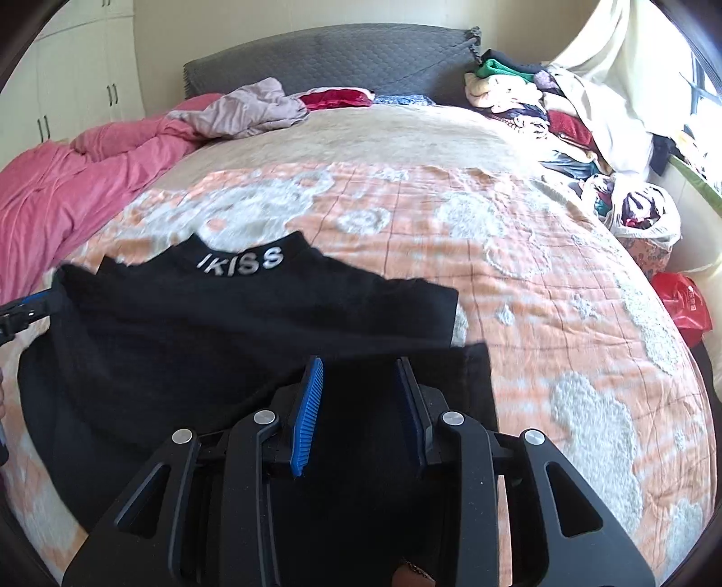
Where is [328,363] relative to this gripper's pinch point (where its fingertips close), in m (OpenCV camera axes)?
(-0.019, 0.003, 0.029)

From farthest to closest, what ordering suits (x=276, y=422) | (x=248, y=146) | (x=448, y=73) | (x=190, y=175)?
(x=448, y=73) > (x=248, y=146) > (x=190, y=175) > (x=276, y=422)

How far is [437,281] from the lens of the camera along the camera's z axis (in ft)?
0.760

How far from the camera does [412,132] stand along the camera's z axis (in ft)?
2.265

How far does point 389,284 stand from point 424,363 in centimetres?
8.1

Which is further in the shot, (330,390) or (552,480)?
(330,390)

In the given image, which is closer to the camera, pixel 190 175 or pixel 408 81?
pixel 190 175

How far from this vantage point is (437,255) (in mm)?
257

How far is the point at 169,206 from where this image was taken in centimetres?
39.4

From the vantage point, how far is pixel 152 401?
13.8cm

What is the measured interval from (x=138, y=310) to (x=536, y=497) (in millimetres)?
283

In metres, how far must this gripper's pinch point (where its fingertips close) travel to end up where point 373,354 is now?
0.031

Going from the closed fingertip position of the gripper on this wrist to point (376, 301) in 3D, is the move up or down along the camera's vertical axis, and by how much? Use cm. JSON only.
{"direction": "up", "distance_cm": 3.3}

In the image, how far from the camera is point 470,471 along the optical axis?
53 millimetres

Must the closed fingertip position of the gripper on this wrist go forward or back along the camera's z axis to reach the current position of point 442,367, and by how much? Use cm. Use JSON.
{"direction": "forward", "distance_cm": 2.6}

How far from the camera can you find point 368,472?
0.121 m

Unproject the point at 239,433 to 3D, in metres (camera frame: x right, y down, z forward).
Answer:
(-0.034, 0.039, 0.066)

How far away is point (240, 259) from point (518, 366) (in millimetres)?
249

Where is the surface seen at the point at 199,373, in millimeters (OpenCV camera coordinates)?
(-105, 51, 156)

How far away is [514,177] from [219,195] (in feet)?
1.735

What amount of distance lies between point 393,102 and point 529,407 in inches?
65.11

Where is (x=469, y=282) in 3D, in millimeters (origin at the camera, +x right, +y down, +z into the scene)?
(96, -12, 228)

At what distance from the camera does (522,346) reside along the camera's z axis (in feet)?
0.588

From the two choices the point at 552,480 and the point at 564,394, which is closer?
the point at 552,480

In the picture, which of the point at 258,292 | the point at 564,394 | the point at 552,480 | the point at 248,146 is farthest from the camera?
the point at 248,146

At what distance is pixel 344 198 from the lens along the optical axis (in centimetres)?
36.3

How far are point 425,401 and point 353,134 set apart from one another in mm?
775
